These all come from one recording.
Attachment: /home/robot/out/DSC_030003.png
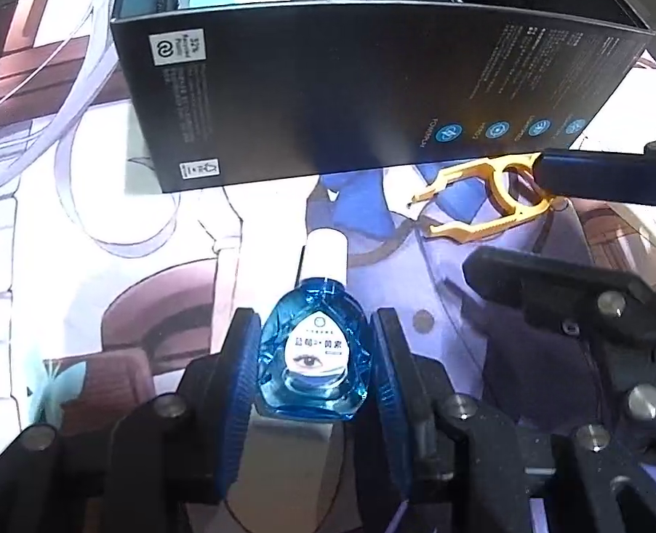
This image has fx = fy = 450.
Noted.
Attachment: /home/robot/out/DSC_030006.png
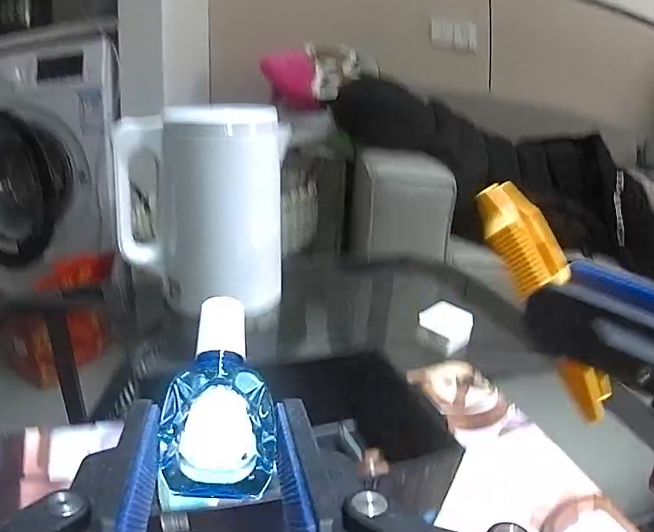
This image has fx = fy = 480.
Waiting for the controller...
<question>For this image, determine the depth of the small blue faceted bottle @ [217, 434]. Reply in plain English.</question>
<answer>Maybe 106 mm.</answer>
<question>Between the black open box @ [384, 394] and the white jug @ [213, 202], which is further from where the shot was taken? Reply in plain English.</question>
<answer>The white jug sits farther back.</answer>
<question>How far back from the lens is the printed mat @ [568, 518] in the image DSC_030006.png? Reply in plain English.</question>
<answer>Approximately 275 mm.</answer>
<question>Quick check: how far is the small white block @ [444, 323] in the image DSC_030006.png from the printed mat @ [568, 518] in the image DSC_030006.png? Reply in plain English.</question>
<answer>About 256 mm, straight-line.</answer>
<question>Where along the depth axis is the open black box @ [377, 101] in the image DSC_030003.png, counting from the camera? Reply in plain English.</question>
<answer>It's 126 mm away.</answer>
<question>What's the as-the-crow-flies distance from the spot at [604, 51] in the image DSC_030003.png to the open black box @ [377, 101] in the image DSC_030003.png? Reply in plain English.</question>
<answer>84 mm or so.</answer>
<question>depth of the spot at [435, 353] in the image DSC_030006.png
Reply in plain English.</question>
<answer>Somewhere near 485 mm.</answer>
